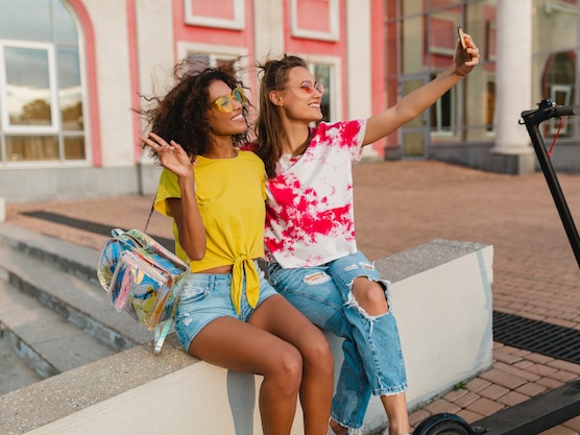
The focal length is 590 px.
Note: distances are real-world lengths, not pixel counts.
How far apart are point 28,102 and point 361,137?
42.0ft

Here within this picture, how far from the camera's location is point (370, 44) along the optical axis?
19.2 metres

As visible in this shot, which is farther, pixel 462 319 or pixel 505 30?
pixel 505 30

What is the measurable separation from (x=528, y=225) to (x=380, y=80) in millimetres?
12416

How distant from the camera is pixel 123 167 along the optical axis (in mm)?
14739

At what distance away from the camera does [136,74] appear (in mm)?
14797

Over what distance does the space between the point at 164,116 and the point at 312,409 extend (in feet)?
4.57

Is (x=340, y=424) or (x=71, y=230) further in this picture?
(x=71, y=230)

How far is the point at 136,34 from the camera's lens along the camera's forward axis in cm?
1468

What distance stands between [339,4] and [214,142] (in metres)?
17.0

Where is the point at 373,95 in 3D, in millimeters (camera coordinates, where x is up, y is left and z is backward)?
(4026, -2770, -19474)

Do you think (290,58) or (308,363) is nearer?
(308,363)

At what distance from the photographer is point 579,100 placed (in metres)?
17.5

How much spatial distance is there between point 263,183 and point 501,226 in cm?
622

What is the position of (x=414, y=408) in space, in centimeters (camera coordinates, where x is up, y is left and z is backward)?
(-97, -63, -300)

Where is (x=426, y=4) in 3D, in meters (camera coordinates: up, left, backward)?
(7.54, -4.82, -20.89)

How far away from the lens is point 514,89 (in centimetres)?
1629

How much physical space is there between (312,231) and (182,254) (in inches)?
22.4

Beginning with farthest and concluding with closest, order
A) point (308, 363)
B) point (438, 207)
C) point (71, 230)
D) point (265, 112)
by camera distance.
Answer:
point (438, 207), point (71, 230), point (265, 112), point (308, 363)

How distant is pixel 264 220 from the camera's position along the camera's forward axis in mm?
2553

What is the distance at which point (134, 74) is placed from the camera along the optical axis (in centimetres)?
1477

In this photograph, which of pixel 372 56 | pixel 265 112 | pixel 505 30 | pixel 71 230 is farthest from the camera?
pixel 372 56

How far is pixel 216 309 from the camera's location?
7.47ft
